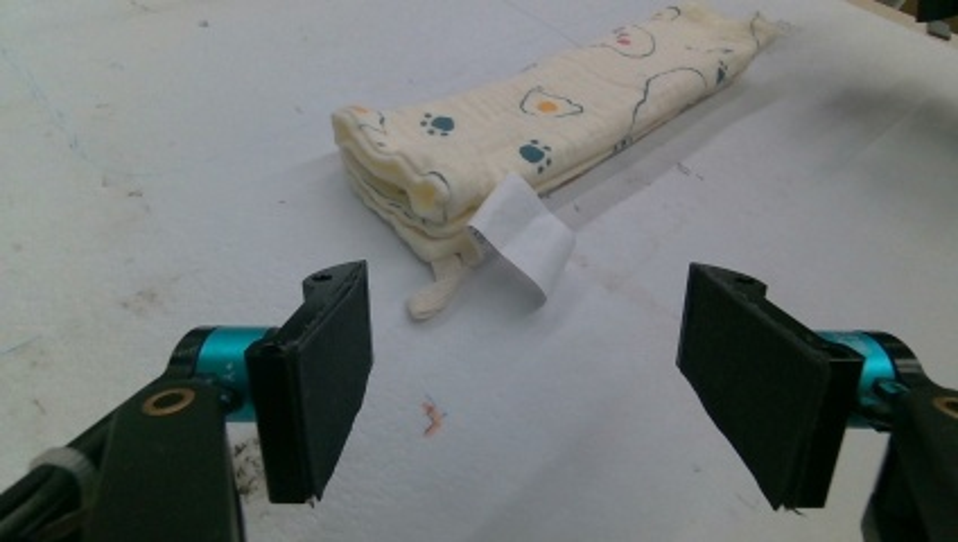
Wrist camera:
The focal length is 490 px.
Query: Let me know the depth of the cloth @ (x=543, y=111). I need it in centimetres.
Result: Around 23.2 centimetres.
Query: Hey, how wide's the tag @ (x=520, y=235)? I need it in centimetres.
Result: About 4.0 centimetres across.
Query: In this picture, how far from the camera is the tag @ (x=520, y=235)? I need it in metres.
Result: Estimated at 0.179 metres.
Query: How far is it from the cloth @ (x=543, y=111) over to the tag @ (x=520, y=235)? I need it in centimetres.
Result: They're about 8.4 centimetres apart.
